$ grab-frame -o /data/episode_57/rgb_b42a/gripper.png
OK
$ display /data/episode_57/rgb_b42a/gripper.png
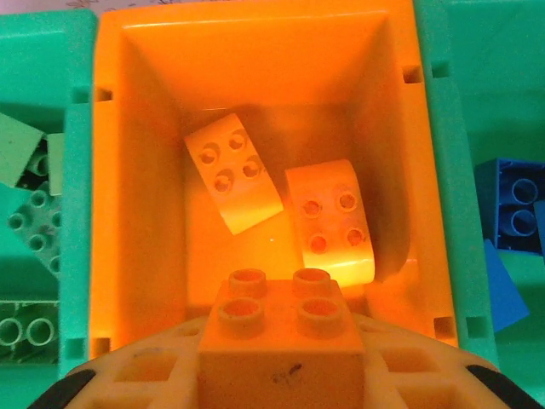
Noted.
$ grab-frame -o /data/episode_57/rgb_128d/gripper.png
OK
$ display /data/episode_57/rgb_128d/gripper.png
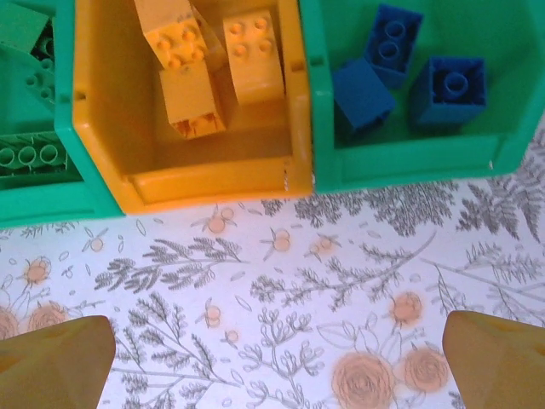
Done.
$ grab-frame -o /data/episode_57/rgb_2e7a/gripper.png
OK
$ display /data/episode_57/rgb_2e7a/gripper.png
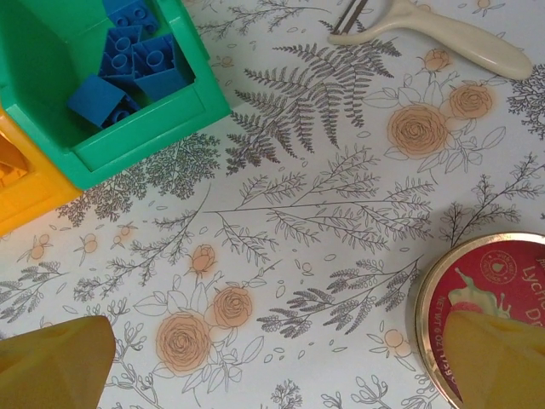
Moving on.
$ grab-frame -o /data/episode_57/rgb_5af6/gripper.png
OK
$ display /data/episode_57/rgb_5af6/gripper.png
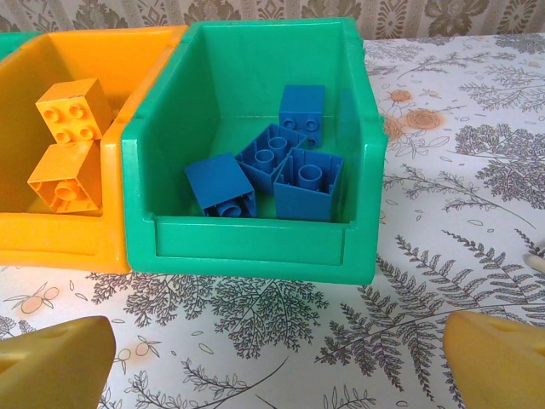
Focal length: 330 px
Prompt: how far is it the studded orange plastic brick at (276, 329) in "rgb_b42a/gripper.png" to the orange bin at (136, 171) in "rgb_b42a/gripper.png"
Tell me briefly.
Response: They're about 0.091 meters apart.

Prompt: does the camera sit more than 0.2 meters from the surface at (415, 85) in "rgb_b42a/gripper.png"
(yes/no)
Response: No.

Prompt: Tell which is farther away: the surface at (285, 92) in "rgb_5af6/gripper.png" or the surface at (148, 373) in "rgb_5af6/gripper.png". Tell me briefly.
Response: That would be the surface at (285, 92) in "rgb_5af6/gripper.png".

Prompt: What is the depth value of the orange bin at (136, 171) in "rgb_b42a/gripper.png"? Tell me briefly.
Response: About 0.130 meters from the camera.

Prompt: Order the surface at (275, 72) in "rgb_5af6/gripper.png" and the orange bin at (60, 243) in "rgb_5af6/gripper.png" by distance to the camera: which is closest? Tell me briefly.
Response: The closer one is the orange bin at (60, 243) in "rgb_5af6/gripper.png".

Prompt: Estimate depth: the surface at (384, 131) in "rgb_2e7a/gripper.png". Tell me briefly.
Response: Estimated at 0.234 meters.

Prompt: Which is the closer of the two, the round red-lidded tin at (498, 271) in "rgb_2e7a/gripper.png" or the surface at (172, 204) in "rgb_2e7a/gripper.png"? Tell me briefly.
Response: The round red-lidded tin at (498, 271) in "rgb_2e7a/gripper.png" is closer.

